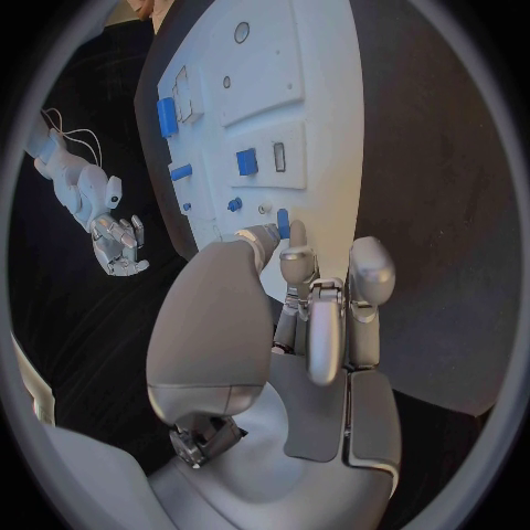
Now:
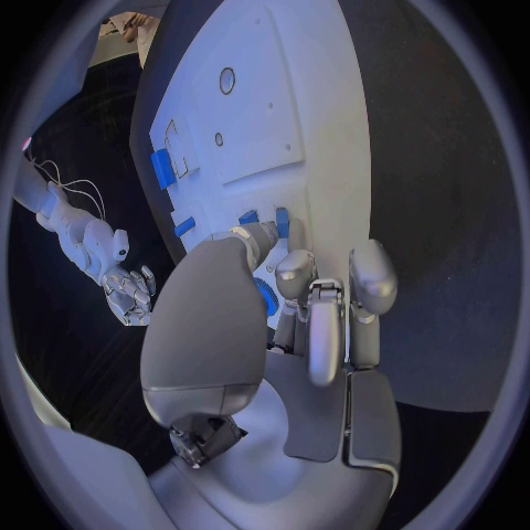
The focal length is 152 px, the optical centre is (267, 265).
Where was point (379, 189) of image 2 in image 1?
[373, 130]
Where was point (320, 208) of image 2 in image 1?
[316, 145]
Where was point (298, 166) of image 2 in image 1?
[298, 104]
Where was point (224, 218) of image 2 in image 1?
[222, 160]
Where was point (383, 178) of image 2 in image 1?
[377, 120]
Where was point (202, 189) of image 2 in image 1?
[203, 134]
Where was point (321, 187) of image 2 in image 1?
[318, 124]
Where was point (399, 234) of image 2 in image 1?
[392, 177]
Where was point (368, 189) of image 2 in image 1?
[362, 128]
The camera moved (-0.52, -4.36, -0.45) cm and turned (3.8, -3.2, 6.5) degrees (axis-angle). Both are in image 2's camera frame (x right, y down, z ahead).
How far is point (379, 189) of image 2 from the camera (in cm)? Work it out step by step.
In image 1: (373, 130)
Lens distortion: too large to triangulate
Depth: about 8.9 cm
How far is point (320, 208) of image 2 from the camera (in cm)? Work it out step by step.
In image 1: (316, 145)
Lens distortion: too large to triangulate
Depth: about 12.3 cm
